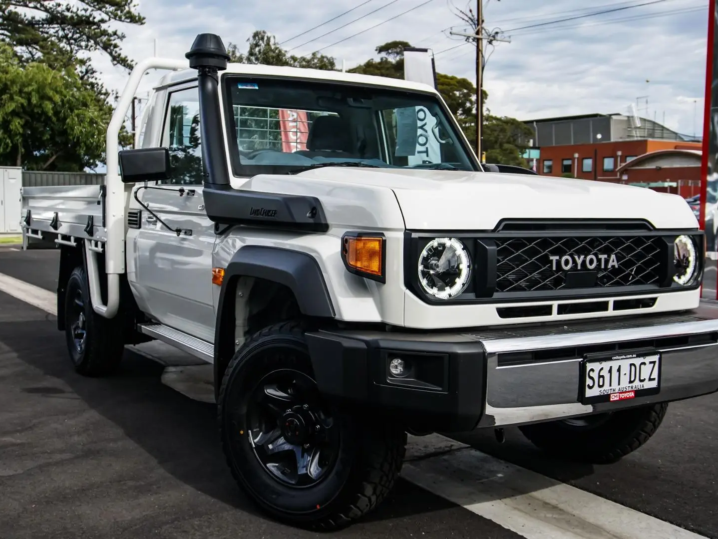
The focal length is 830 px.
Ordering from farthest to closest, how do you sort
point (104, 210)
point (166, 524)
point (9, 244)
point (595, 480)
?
point (9, 244)
point (104, 210)
point (595, 480)
point (166, 524)

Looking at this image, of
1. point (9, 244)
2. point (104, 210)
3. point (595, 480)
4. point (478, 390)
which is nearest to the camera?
point (478, 390)

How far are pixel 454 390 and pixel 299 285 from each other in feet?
2.49

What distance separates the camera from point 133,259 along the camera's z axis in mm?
5333

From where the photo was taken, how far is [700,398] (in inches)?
238

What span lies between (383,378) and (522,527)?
1.09 meters

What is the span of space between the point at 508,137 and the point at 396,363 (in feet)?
179

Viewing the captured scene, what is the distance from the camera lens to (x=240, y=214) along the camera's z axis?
3.79 meters

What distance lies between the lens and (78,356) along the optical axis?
6.48 meters

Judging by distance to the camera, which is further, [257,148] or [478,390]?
[257,148]

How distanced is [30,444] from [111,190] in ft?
5.39

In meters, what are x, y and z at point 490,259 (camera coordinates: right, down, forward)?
(0.51, -0.04, 3.18)

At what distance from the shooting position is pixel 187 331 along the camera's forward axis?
4.86m

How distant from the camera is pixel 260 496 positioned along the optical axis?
3.61 m

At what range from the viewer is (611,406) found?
3303 mm

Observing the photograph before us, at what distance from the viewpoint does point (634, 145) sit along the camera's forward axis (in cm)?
6986

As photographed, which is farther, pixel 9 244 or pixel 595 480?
pixel 9 244

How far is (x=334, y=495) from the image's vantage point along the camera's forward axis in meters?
3.34

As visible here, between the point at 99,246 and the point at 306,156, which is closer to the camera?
the point at 306,156

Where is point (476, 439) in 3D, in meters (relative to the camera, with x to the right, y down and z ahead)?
(0.70, 1.01, 4.94)

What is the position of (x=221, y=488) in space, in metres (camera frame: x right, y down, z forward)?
(-0.67, 1.06, 4.03)

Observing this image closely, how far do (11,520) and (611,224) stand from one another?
2.89 m

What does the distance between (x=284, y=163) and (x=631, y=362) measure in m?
2.00
